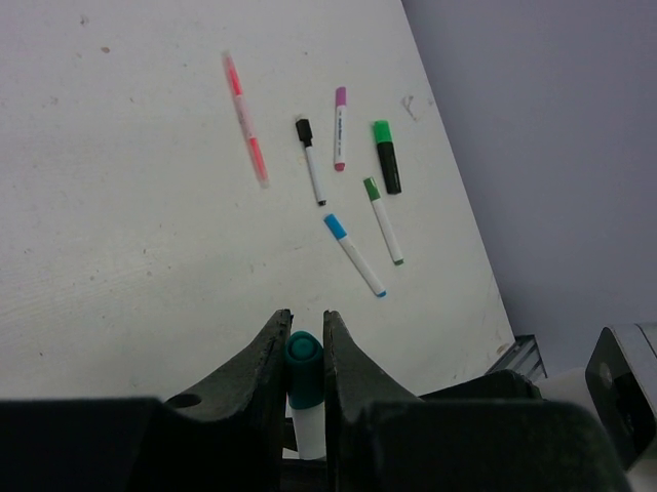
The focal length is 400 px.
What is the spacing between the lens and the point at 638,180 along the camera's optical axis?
0.577 meters

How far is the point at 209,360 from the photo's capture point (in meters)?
0.349

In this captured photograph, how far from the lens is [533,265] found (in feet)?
2.316

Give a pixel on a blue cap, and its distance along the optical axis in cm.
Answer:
[334,224], 47.1 cm

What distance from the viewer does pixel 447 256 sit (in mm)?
621

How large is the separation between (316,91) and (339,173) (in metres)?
0.111

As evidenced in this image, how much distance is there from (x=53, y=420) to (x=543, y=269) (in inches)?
30.22

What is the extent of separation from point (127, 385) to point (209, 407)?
0.286 meters

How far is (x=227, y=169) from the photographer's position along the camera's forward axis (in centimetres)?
40.2

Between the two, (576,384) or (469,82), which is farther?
(469,82)

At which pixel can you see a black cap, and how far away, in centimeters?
(303,129), 46.8 centimeters

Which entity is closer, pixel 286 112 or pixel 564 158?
pixel 286 112

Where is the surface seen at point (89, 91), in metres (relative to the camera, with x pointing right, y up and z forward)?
(-0.205, 0.132, 0.331)

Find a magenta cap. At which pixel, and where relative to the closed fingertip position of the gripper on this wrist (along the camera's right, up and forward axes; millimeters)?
[339,96], offset (14, 228, 385)

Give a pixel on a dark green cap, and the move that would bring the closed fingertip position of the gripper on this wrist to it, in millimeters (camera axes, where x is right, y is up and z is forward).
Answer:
(372,188), offset (57, 105, 383)

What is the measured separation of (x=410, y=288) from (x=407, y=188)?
151 mm

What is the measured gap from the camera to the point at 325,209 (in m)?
0.477

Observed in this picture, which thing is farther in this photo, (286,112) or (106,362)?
(286,112)

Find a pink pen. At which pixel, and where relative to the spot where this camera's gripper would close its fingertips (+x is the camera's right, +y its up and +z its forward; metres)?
[244,119], offset (-0.087, 0.162, 0.273)

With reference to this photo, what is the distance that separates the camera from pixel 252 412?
63 millimetres

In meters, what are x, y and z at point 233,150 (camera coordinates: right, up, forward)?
(-0.104, 0.102, 0.411)

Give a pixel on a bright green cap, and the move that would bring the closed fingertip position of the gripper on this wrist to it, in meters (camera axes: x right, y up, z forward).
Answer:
(382,131), offset (0.075, 0.190, 0.415)

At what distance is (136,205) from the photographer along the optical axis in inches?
13.22
